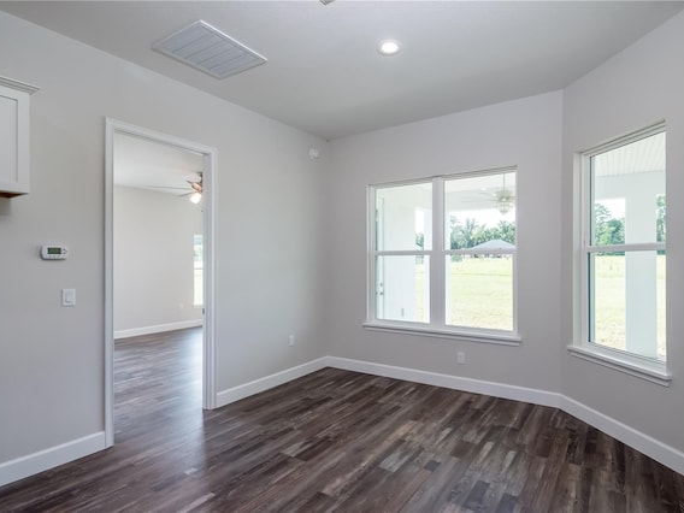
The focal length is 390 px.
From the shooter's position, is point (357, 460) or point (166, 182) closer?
point (357, 460)

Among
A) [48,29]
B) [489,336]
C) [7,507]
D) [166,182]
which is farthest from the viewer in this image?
[166,182]

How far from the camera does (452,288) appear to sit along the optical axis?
418 cm

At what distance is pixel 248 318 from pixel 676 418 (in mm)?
3480

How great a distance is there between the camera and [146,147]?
4.73 metres

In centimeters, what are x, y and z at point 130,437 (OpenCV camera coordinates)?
(-161, 139, 304)

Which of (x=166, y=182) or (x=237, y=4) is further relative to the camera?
(x=166, y=182)

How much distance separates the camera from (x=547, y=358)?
11.6 feet

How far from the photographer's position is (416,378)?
429cm

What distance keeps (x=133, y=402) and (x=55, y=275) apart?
5.66ft

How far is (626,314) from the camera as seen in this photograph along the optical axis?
2.92m

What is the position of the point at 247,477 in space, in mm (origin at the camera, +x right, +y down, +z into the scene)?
(-589, 1384, 2461)

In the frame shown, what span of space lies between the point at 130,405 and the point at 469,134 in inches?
167

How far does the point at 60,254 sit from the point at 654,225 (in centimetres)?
410

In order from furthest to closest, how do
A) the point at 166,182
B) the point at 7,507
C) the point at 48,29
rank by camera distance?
the point at 166,182
the point at 48,29
the point at 7,507

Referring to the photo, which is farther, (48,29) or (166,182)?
(166,182)

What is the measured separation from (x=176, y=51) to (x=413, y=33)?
5.45 feet

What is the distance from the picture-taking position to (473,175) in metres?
4.03

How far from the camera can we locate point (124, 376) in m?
4.71

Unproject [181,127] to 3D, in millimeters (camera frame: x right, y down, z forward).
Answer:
(-1373, -1108, 3388)

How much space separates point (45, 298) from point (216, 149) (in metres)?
1.82

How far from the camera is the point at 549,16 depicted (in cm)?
237

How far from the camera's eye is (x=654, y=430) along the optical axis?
257 cm
